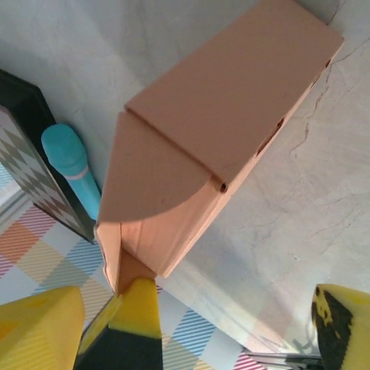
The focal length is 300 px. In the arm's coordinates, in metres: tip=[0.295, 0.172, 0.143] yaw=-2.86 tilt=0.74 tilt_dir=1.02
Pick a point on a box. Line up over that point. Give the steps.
Box: pixel (218, 116)
Where the gripper would land: (334, 85)
Gap right in the picture ≈ -0.021 m
Gap up in the picture ≈ 0.030 m (measured in the arm's xy plane; from this camera angle, the point appears below the landing spot)
Picture right, in the arm's axes = (cos(yaw), sin(yaw)) = (cos(-2.86), sin(-2.86)) = (-0.961, -0.278)
Picture up, in the arm's axes = (-sin(yaw), cos(yaw)) = (0.278, -0.961)
Move = gap right · picture right + gap up · picture up = -0.021 · (-0.961, -0.278) + 0.030 · (0.278, -0.961) = (0.029, -0.023) m
New position = tip + move = (0.295, 0.172) + (0.029, -0.023) = (0.324, 0.149) m
Distance to move = √(0.029² + (-0.023)²) = 0.037 m
Lined up to begin with (within 0.02 m)? 0.037 ≥ 0.02, so no
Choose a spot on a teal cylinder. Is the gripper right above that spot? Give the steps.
Teal cylinder: pixel (71, 165)
Where the gripper would land: (334, 85)
Gap right in the picture ≈ -0.246 m
Gap up in the picture ≈ -0.183 m
Picture right, in the arm's axes = (cos(yaw), sin(yaw)) = (cos(-2.86), sin(-2.86)) = (-0.961, -0.278)
Picture up, in the arm's axes = (-sin(yaw), cos(yaw)) = (0.278, -0.961)
Move = gap right · picture right + gap up · picture up = -0.246 · (-0.961, -0.278) + (-0.183) · (0.278, -0.961) = (0.186, 0.244) m
New position = tip + move = (0.295, 0.172) + (0.186, 0.244) = (0.481, 0.416) m
Distance to move = √(0.186² + 0.244²) = 0.307 m
Lined up (within 0.02 m)? 0.307 ≥ 0.02, so no
